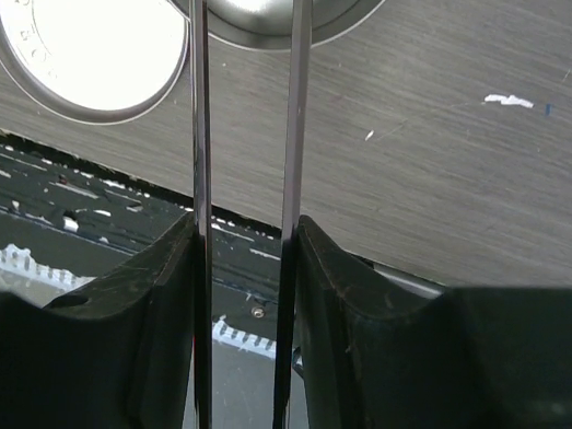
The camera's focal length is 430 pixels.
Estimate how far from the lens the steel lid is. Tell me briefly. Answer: About 0.287 meters.
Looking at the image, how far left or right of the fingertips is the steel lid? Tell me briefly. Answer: I'd say 0.113 meters left.
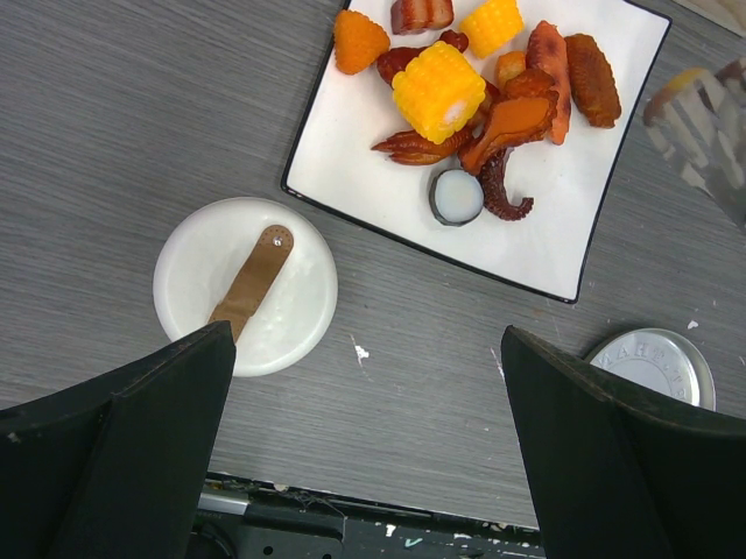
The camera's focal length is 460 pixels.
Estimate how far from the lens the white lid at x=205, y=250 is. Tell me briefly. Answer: About 0.256 meters.
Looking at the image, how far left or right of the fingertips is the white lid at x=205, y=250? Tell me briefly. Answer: I'd say 0.093 meters left.
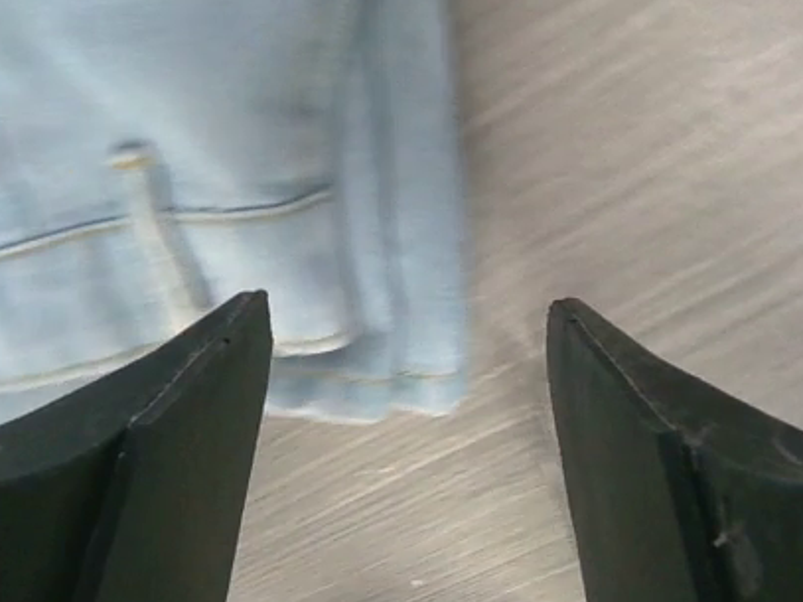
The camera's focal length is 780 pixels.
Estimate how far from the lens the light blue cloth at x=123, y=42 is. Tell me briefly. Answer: About 0.188 meters.
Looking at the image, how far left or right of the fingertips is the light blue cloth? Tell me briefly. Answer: I'd say 0.069 meters left.
